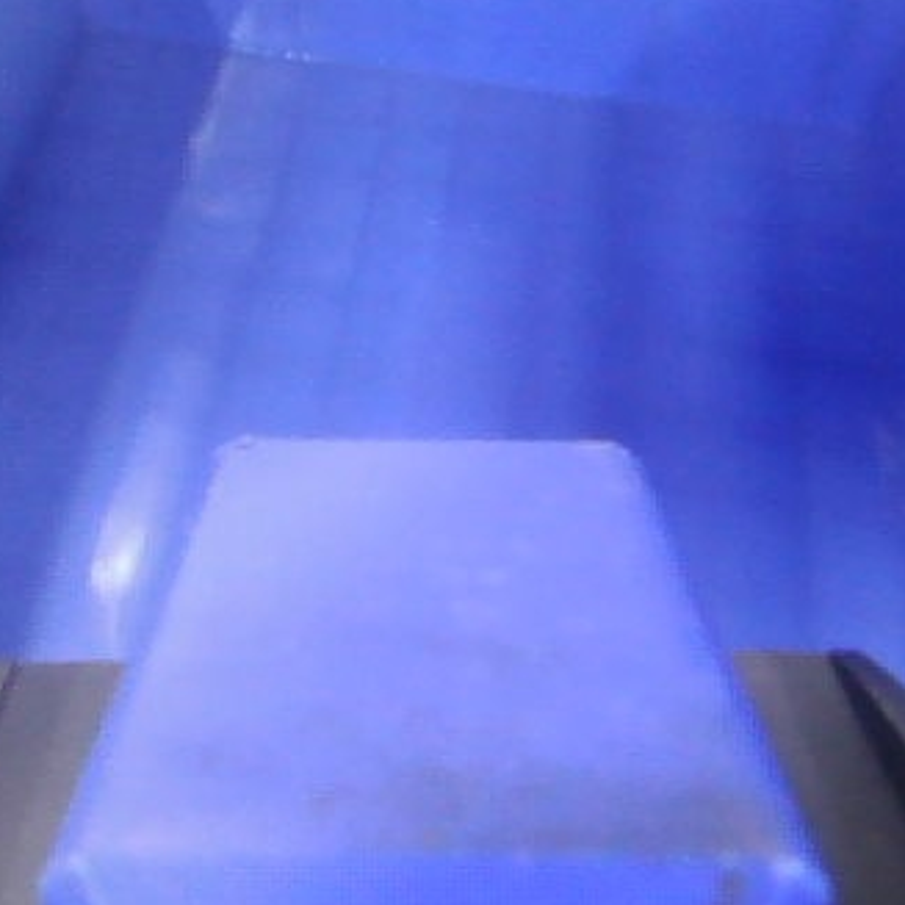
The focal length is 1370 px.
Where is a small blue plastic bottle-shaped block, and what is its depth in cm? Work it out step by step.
Position in the image: (433, 817)
Opposite edges: (92, 765), (770, 765)
Span in pixels = 770 − 92 = 678 px
Real span ≈ 3.8 cm
Distance = focal length × real span ÷ span in pixels = 1370 × 3.8 ÷ 678 = 7.7 cm
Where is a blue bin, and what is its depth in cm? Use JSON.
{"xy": [40, 131], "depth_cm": 50.0}
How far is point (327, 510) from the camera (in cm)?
10.8
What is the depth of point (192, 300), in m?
0.464
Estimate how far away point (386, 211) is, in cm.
49.8
